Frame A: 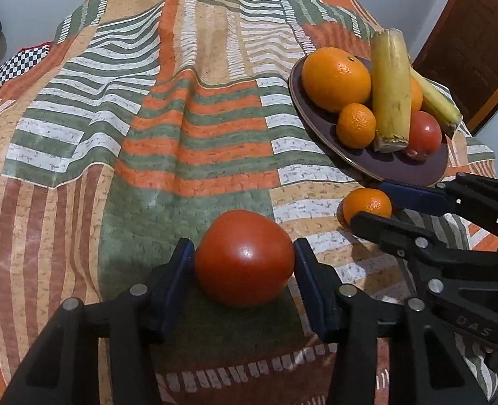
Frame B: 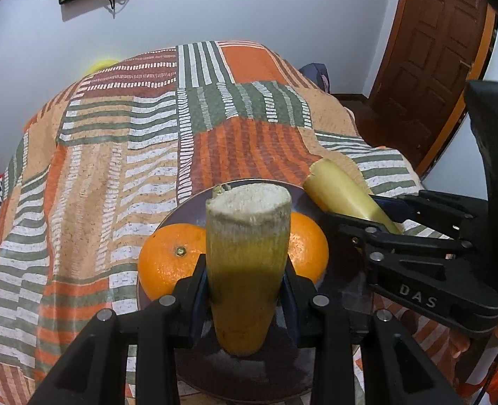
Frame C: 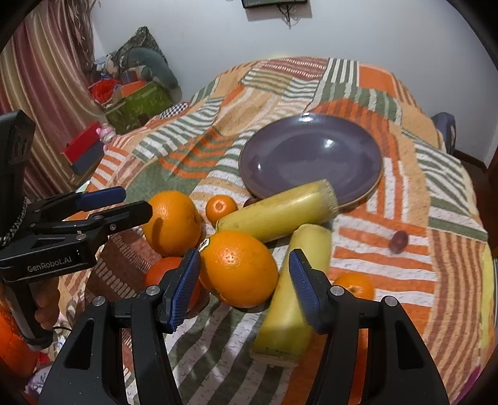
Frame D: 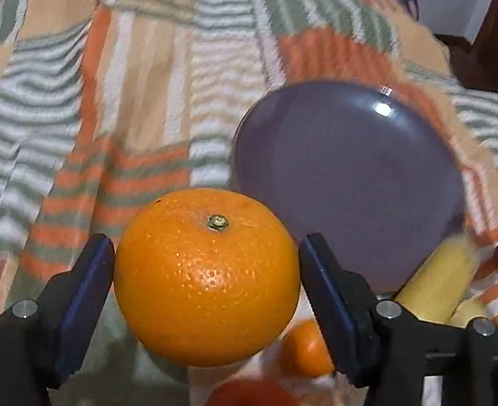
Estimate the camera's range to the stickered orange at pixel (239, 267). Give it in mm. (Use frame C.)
About 114 millimeters.
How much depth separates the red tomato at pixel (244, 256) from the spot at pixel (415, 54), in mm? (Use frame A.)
1362 millimeters more distance.
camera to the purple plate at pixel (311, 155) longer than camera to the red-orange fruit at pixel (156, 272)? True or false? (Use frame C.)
true
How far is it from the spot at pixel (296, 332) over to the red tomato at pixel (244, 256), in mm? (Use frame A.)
About 61 millimeters apart.
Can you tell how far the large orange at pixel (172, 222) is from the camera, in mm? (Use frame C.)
Somewhere near 164 millimeters.
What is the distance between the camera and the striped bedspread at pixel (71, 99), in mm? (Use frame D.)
Looks like 281 millimeters.
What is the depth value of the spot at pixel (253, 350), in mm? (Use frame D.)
Somewhere near 109 millimeters.
